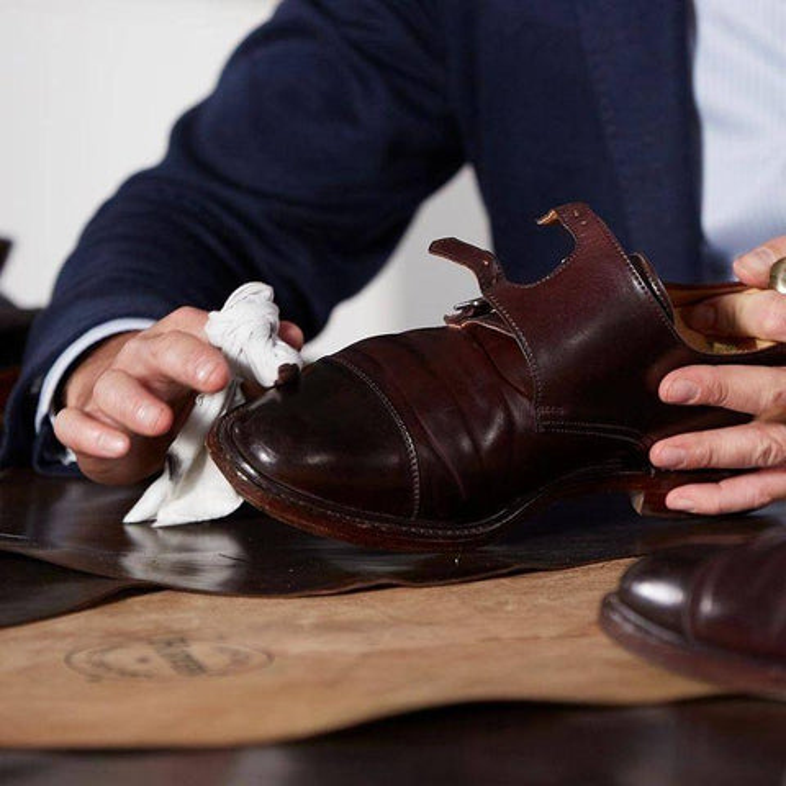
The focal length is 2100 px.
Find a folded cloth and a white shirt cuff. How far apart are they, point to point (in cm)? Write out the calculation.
Folded cloth: pixel (189, 449), depth ≈ 106.2 cm
White shirt cuff: pixel (74, 356), depth ≈ 126.2 cm
Offset in the image plane ≈ 10.2 cm
Depth offset = 126.2 − 106.2 = 20.0 cm
Total distance = √(offset in the image plane² + depth offset²) = √(10.2² + 20.0²) = 22.5 cm
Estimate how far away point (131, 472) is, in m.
1.15
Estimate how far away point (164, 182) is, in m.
1.51
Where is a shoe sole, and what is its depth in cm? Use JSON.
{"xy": [433, 531], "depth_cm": 96.2}
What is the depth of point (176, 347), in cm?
106.0
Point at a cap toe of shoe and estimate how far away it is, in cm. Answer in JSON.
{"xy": [326, 442], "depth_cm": 95.0}
